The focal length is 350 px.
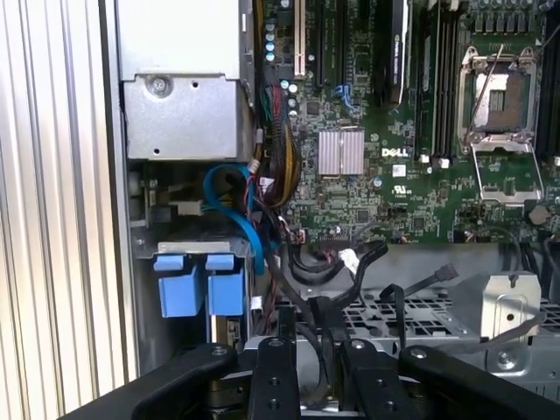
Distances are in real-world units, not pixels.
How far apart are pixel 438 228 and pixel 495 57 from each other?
17.2 cm

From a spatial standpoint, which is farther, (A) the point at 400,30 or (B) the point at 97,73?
(B) the point at 97,73

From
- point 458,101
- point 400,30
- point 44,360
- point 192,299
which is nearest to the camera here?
point 192,299

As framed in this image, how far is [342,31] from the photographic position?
0.323 meters

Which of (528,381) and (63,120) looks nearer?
(528,381)

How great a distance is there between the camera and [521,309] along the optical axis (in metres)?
0.279

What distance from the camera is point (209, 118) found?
193 millimetres

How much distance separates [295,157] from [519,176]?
0.247 meters

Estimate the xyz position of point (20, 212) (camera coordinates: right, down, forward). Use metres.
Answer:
(-0.276, -0.002, 0.363)

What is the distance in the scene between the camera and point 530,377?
0.289 meters

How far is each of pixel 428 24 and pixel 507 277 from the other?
0.231m

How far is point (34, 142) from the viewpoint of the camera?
0.354 meters

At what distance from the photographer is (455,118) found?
33.4cm

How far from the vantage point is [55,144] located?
355 millimetres

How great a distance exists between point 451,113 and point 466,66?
0.155 ft

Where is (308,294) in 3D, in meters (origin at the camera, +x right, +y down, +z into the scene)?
(0.029, 0.083, 0.359)

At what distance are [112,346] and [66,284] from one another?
0.086m

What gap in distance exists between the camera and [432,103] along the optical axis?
303 mm

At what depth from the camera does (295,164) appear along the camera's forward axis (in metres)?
0.263

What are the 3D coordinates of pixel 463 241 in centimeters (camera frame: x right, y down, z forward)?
(18.6, 2.8, 35.0)

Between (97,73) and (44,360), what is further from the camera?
(44,360)

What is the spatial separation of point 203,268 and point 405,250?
22.8 centimetres

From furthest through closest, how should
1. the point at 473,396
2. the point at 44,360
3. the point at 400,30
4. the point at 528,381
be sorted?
the point at 44,360, the point at 528,381, the point at 400,30, the point at 473,396
